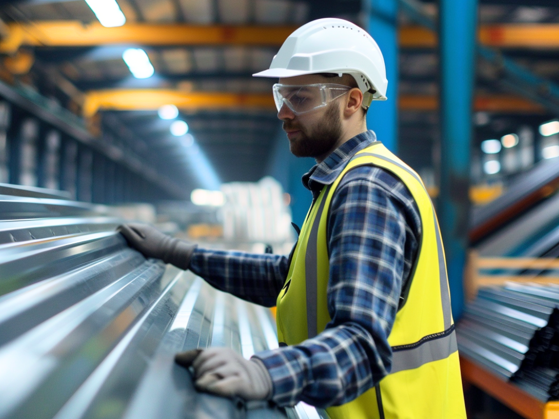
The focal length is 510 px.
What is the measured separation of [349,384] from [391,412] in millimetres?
277

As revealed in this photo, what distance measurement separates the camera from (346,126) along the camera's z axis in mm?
1520

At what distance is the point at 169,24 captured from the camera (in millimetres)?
8345

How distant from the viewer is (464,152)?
176 inches

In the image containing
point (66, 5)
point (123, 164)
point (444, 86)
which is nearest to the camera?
point (444, 86)

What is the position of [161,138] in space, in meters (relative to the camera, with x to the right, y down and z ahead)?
(-4.29, -2.58, 18.13)

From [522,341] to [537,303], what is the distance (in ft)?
1.50

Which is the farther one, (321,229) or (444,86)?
(444,86)

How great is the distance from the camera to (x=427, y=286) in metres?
1.28

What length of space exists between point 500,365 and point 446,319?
1.76 metres

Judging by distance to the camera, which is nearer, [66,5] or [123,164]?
[66,5]

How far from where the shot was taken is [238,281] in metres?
1.87

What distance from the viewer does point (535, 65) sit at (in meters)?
11.8

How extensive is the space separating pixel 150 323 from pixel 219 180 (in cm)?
3010

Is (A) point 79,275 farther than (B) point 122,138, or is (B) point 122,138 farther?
(B) point 122,138

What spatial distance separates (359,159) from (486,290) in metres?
3.33

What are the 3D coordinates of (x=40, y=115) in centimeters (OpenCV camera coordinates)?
(-400, -157, 825)

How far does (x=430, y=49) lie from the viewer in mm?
8899

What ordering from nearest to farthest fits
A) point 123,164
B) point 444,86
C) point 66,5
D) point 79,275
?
1. point 79,275
2. point 444,86
3. point 66,5
4. point 123,164

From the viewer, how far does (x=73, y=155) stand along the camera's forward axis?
12.9 m

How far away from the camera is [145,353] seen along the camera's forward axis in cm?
108

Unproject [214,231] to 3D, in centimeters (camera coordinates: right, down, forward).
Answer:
(-124, 42, 958)

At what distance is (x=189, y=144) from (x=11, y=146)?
457 inches
